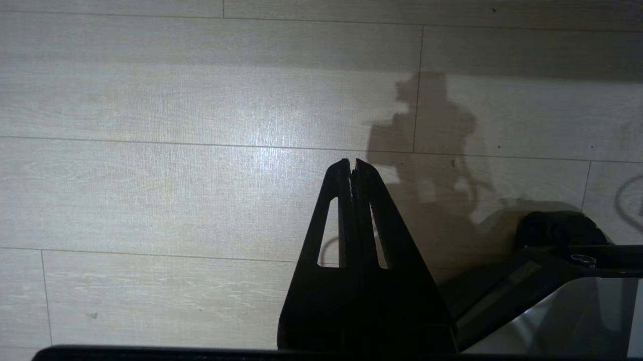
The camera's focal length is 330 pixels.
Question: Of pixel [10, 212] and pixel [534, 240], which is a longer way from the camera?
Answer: That would be pixel [10, 212].

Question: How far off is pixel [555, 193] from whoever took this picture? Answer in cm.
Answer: I'd estimate 53.4 cm.

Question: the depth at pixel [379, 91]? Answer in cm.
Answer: About 51.2 cm from the camera.

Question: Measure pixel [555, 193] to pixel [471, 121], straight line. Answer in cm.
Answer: Around 18.8 cm, point to point.

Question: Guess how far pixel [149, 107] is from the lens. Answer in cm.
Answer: It's roughly 52.3 cm from the lens.

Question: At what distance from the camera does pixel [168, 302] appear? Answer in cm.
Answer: I'd estimate 58.5 cm.

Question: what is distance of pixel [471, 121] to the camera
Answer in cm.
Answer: 51.7 cm, roughly.

